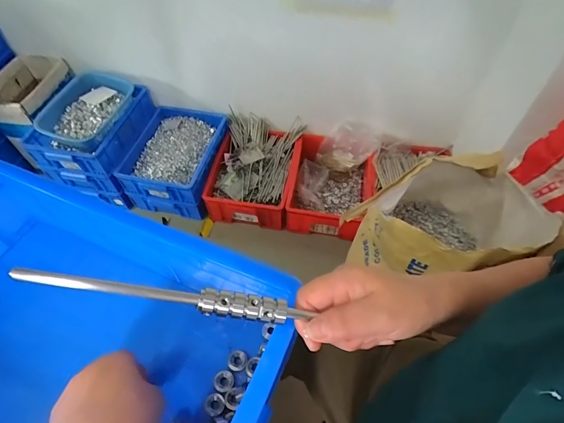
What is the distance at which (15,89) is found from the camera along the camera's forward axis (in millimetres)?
1485

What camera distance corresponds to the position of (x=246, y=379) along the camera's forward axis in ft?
1.17

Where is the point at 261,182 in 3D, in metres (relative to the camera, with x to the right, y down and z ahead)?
(-0.079, -0.116, 1.395)

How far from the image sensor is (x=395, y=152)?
147.6 centimetres

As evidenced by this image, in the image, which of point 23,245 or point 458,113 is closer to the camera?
point 23,245

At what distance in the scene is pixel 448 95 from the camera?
1185 mm

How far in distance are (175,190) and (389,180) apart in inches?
31.84

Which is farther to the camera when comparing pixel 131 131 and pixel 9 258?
pixel 131 131

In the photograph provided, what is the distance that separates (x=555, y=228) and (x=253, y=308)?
73.0 cm

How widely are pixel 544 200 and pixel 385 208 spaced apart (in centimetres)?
46.6

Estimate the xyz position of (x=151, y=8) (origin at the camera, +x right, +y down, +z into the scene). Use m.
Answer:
(-0.540, -0.838, 1.473)

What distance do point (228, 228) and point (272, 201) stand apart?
22.1cm

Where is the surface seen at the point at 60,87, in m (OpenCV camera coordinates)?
(-0.913, -0.513, 1.468)

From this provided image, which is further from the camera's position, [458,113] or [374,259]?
[458,113]

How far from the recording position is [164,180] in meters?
1.33

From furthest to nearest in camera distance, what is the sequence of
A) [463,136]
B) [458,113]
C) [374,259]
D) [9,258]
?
[463,136] → [458,113] → [374,259] → [9,258]

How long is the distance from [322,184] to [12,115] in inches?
48.15

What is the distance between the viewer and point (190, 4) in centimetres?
136.6

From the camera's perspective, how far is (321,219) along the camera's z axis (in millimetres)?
1285

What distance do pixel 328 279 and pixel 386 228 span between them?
491 mm

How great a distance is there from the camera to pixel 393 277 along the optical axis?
0.894 feet

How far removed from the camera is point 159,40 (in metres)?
1.65

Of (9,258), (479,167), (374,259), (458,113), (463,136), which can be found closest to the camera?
(9,258)
